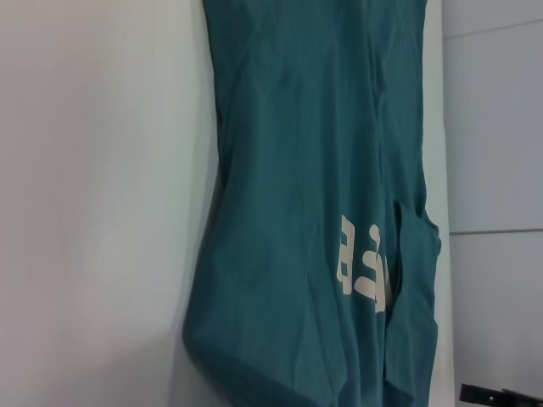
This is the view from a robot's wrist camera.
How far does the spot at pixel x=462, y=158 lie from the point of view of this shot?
It's roughly 95.8 centimeters from the lens.
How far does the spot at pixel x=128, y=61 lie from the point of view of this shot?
It's roughly 17.4 centimeters from the lens.
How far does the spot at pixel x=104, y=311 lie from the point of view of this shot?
It's roughly 15.5 centimeters from the lens.
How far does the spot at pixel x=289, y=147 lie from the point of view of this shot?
It's roughly 27.2 centimeters from the lens.
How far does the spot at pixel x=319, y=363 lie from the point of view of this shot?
It's roughly 28.5 centimeters from the lens.
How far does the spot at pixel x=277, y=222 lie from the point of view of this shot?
It's roughly 24.5 centimeters from the lens.
